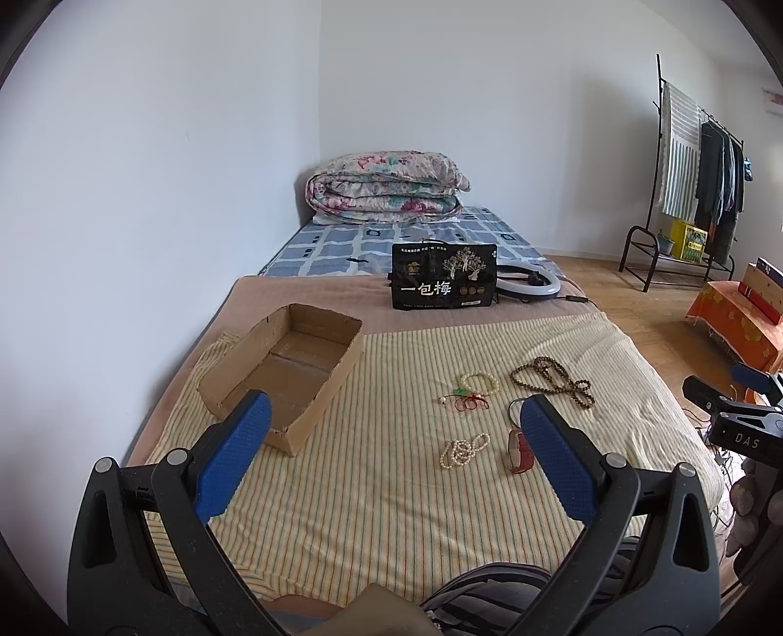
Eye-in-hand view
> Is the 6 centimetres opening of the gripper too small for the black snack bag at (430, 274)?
Yep
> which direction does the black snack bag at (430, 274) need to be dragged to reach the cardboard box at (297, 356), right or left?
Left
